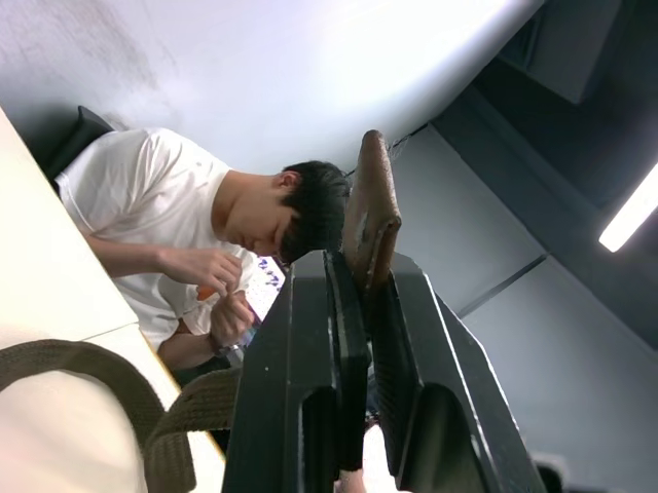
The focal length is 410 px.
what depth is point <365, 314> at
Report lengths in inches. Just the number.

3.0

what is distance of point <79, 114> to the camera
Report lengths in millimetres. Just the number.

794

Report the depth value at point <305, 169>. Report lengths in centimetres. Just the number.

79.8

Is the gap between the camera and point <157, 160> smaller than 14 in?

nope

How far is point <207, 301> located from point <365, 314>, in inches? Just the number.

33.3

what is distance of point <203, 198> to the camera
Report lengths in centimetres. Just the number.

81.1

